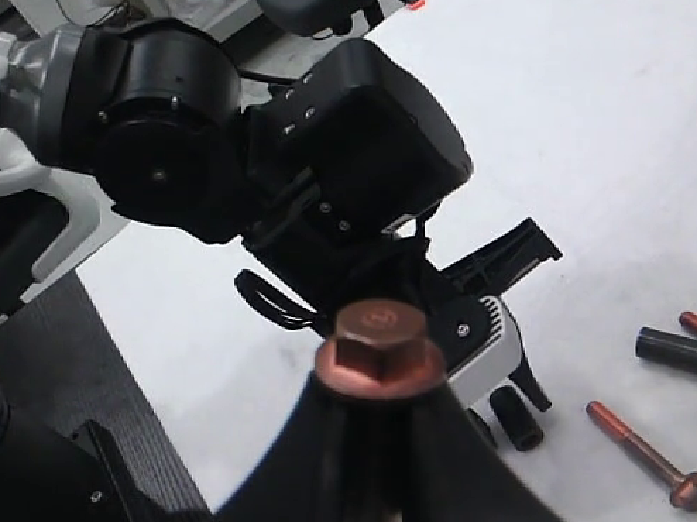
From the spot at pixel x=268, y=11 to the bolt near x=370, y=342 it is 181.8 centimeters.
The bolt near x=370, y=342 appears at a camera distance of 9.7 centimeters.
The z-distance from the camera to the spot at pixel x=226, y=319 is 56.4 centimeters.
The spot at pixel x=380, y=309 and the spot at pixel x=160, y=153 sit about 18.3 centimeters from each other.
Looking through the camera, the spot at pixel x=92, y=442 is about 52.0 centimeters away.
